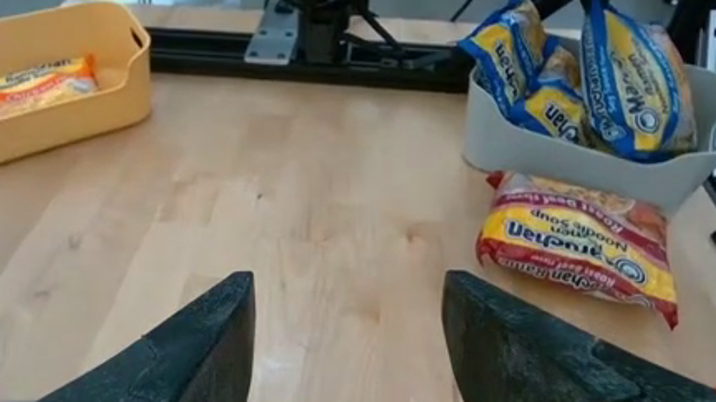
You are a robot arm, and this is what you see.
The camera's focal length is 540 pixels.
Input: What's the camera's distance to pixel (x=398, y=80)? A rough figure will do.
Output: 0.59 m
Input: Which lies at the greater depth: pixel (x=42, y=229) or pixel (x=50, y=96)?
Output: Pixel (x=50, y=96)
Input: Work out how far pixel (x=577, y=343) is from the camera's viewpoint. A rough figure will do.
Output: 0.08 m
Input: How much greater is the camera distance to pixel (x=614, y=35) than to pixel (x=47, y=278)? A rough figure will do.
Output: 0.06 m
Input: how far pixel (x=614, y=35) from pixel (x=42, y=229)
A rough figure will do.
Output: 0.47 m
